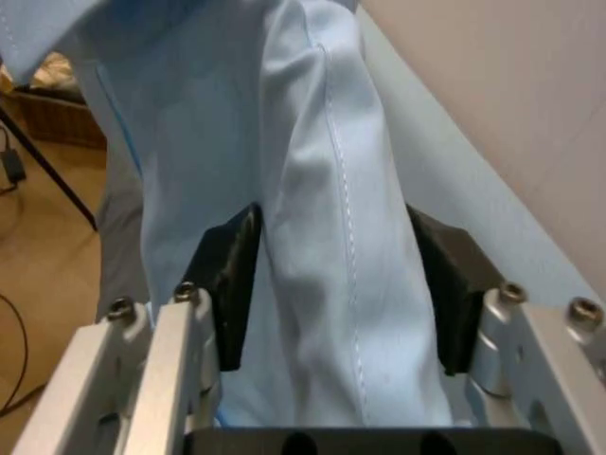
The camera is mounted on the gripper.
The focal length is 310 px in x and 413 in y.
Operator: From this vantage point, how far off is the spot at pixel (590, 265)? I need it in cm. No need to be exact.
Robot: around 46 cm
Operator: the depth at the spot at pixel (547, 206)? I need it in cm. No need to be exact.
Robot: around 51 cm
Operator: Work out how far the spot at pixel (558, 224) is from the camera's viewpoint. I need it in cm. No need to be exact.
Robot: around 49 cm
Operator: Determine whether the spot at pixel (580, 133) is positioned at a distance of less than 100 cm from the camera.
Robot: yes
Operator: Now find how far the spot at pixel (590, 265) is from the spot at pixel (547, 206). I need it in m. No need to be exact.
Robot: around 0.09 m
